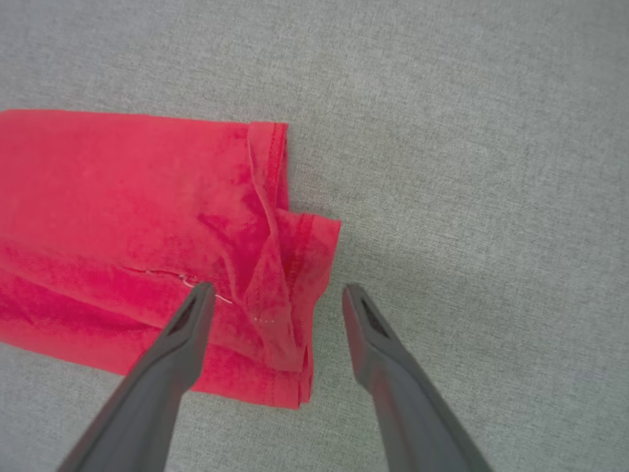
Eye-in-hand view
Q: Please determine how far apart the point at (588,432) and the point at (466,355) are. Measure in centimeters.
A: The real-world distance between the point at (588,432) and the point at (466,355) is approximately 7.6 cm.
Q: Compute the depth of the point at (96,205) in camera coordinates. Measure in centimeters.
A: The estimated depth of the point at (96,205) from the camera is 14.8 cm.
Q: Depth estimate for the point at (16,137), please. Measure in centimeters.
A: The camera sees the point at (16,137) at a depth of 15.3 cm.
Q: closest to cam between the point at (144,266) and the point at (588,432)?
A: Looking at the point at (144,266) and the point at (588,432), what sits nearer the lens is the point at (144,266).
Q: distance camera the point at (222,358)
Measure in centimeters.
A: The point at (222,358) appears at a camera distance of 15.4 cm.
